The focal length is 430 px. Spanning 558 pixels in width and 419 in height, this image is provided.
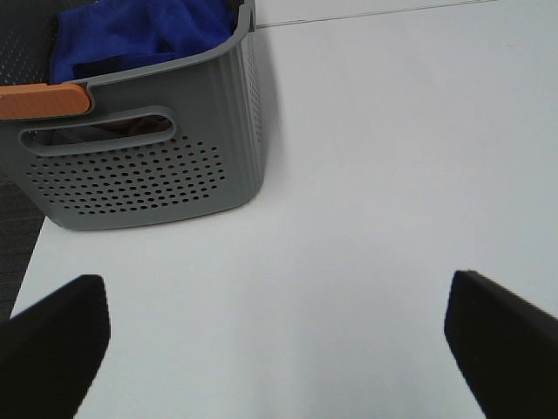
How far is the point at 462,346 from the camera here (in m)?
0.11

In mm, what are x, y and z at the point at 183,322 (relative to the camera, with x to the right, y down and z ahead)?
(-83, 116, 380)

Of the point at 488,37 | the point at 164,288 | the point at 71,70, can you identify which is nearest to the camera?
the point at 164,288

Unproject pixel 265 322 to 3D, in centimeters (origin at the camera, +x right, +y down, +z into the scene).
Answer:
(-1.0, 11.4, 37.3)

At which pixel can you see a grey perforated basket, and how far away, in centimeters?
(149,174), 38.2 centimeters

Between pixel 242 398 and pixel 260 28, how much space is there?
0.54 m

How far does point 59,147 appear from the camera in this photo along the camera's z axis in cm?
34.3

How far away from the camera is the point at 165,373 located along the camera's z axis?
13.95 inches

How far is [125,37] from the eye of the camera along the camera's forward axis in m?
0.53

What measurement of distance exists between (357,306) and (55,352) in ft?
1.02

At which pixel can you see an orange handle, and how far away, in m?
(44, 101), 0.301 m

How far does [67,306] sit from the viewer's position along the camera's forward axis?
9.8 centimetres

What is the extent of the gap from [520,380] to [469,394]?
0.28 meters

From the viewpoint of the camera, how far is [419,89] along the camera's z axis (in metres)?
0.55

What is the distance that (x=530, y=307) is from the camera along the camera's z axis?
0.10m

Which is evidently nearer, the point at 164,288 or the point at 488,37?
the point at 164,288

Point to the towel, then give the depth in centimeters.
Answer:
[144, 33], 53.0 centimeters

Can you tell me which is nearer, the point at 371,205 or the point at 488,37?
the point at 371,205

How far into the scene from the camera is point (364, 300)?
1.239 ft

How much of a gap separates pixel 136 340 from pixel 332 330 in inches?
6.65
